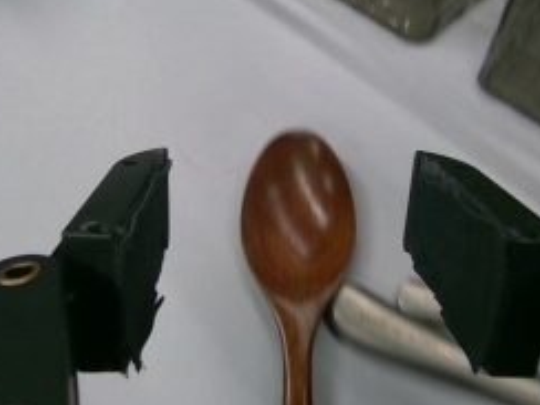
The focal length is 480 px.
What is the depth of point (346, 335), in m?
0.158
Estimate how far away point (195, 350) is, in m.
0.164
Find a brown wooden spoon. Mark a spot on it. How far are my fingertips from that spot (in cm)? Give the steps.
Where the fingertips would meet: at (278, 185), depth: about 11.2 cm
Brown wooden spoon: at (297, 209), depth: about 17.1 cm
Ahead = object depth - fingertip depth = 17.1 - 11.2 = 5.9 cm
Right of the fingertips: about 1.2 cm
Down from the fingertips: about 1.3 cm
Distance = sqrt(ahead^2 + right^2 + down^2) = sqrt(5.9^2 + 1.2^2 + 1.3^2) = 6.2 cm
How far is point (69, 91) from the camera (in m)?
0.240
